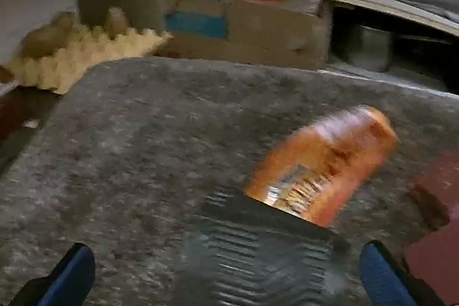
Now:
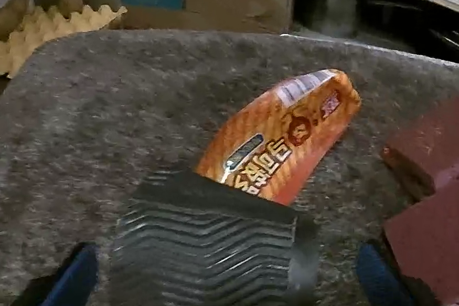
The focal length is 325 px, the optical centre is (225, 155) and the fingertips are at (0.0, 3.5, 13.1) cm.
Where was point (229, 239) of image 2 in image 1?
[277, 251]
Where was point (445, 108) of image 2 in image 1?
out of view
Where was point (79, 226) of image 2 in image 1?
[137, 237]
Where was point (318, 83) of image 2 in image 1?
[354, 121]
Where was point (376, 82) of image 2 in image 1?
[407, 120]
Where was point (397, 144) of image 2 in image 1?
[422, 179]
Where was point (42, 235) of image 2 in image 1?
[101, 243]
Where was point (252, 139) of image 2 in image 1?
[296, 170]
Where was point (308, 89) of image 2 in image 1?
[345, 126]
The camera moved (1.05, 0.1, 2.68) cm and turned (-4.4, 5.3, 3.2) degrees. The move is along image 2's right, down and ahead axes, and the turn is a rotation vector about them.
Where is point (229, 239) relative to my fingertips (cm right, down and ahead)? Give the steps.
Match in image 1: (277, 251)
Lens distortion: too large to triangulate
Depth by eye ≈ 11.2 cm
Right of the camera = (x - centre x) · depth / focal length = (229 - 225) · 11.2 / 325 = 0.1 cm
Down from the camera = (y - centre y) · depth / focal length = (239 - 155) · 11.2 / 325 = 2.9 cm
From the fingertips = (right, down, depth) - fingertips = (0.1, 2.9, 11.2) - (0.0, 3.5, 13.1) = (0.1, -0.6, -1.9) cm
Between the fingers? maybe
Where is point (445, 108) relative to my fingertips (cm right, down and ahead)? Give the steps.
Match in image 1: out of view, so can't triangulate
Depth by eye ≈ 18.8 cm
Right of the camera ≈ 15.4 cm
Down from the camera ≈ -3.3 cm
From the fingertips = (right, down, depth) - fingertips = (15.4, -3.3, 18.8) - (0.0, 3.5, 13.1) = (15.4, -6.8, 5.7) cm
Between the fingers? no
